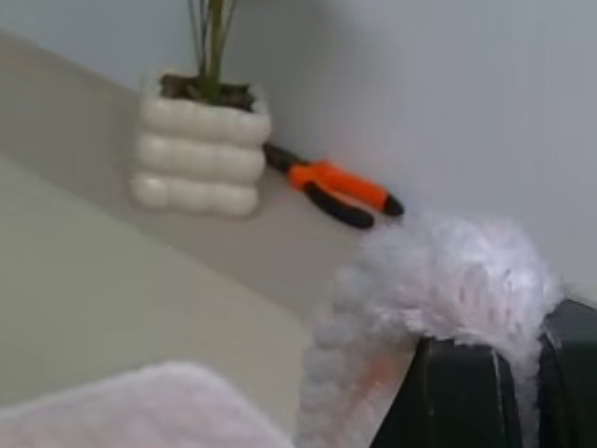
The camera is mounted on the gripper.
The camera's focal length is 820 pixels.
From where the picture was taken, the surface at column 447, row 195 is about 0.635 m away.
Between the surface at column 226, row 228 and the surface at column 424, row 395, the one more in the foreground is the surface at column 424, row 395.
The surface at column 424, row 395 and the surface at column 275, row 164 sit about 0.617 m from each other.
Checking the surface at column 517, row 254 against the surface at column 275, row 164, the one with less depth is the surface at column 517, row 254.
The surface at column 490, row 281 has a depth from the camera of 0.083 m.
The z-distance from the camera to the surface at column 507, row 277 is 0.083 m.
